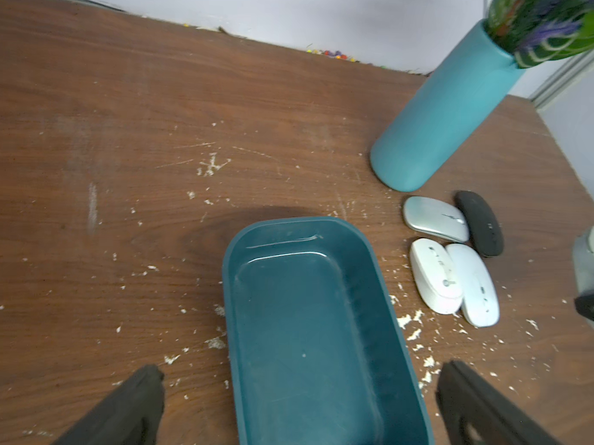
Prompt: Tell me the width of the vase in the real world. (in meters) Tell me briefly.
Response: Maybe 0.080 m.

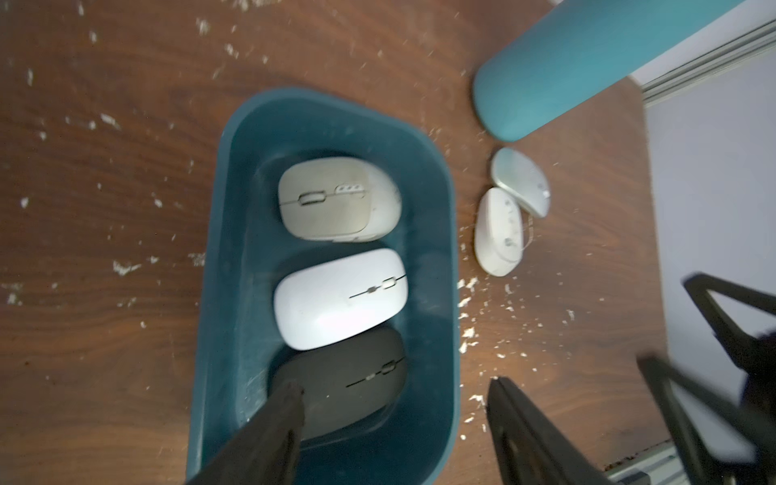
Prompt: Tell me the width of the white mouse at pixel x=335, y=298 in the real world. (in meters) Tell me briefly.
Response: Maybe 0.054 m.

